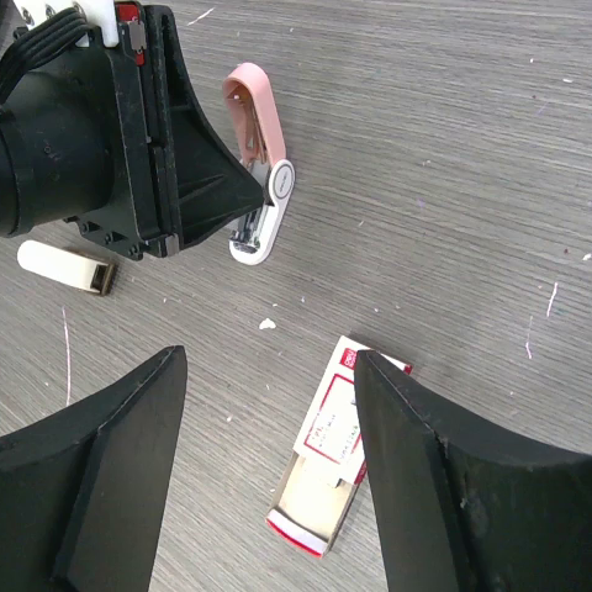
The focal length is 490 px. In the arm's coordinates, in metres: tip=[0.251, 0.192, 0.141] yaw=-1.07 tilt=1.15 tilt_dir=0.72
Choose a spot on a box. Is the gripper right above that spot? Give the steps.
Box: pixel (324, 474)
Going straight down, the gripper lands at: (377, 381)
Offset right in the picture ≈ -0.029 m
Offset up in the picture ≈ -0.048 m
Picture right, in the arm's axes = (cos(yaw), sin(yaw)) = (cos(-1.07), sin(-1.07)) = (0.480, -0.877)
Picture up, in the arm's axes = (-sin(yaw), cos(yaw)) = (0.877, 0.480)
Move = offset right × picture right + offset up × picture up = -0.029 × (0.480, -0.877) + (-0.048) × (0.877, 0.480) = (-0.056, 0.002) m
New position = tip + move = (0.251, 0.192) + (-0.056, 0.002) = (0.195, 0.194) m
Distance to move = √((-0.056)² + 0.002²) = 0.056 m
Lined up (within 0.02 m)? 0.056 ≥ 0.02, so no
